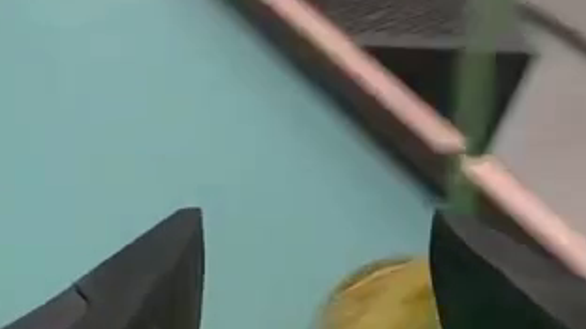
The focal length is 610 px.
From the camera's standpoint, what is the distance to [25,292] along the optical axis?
10.62 inches

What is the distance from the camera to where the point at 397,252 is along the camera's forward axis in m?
0.298

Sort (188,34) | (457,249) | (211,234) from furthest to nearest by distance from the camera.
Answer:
(188,34)
(211,234)
(457,249)

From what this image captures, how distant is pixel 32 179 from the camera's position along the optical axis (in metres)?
0.307

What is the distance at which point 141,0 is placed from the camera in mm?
401

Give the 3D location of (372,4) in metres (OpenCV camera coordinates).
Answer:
(0.109, -0.222, 0.842)

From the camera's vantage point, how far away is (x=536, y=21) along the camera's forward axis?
1.755 metres

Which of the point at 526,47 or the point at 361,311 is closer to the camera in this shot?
the point at 361,311

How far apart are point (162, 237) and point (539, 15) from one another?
1888 millimetres

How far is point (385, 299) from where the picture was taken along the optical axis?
207 millimetres

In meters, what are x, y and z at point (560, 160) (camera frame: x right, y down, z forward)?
(0.614, -0.010, 1.434)

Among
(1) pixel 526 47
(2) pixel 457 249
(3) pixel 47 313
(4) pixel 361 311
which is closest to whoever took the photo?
(3) pixel 47 313

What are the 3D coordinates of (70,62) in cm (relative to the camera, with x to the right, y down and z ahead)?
(-13.5, -6.2, 36.0)

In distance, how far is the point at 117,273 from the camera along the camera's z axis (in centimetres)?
7.7

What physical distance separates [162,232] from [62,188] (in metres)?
0.234

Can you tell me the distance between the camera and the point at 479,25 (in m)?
0.825

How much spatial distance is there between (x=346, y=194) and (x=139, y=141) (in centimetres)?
11.4

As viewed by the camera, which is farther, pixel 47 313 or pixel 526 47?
pixel 526 47

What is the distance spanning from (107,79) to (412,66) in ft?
1.738

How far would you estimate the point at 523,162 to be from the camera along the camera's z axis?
142.2cm

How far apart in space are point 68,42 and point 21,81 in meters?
0.041

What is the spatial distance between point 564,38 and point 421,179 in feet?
5.243

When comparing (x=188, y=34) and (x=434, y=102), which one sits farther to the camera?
(x=434, y=102)
